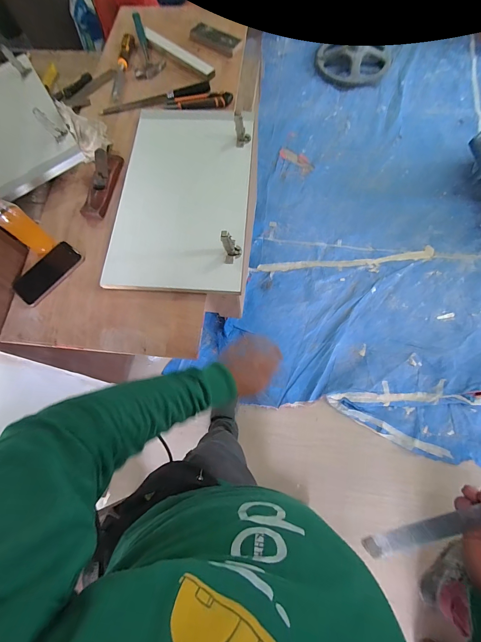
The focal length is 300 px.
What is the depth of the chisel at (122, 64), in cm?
91.1
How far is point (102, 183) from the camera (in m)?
0.738
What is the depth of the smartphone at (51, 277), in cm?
71.3
